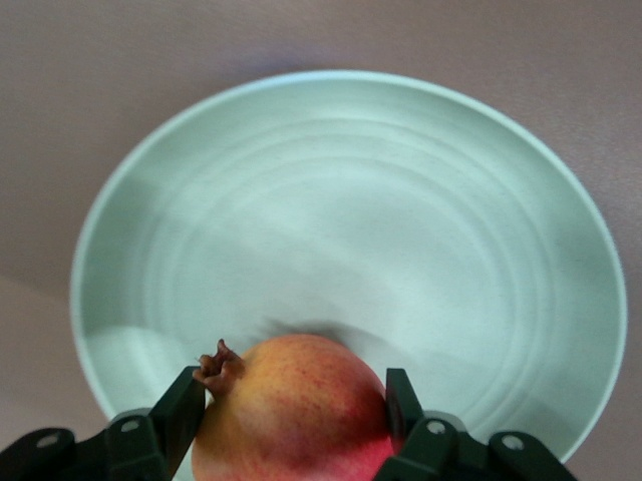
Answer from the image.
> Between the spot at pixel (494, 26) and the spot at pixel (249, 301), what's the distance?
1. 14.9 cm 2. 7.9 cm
1. 14.9 cm
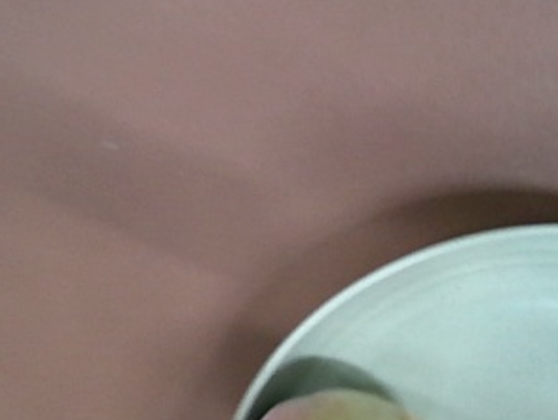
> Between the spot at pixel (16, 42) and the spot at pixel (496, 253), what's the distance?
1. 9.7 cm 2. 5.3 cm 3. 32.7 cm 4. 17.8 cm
4. 17.8 cm
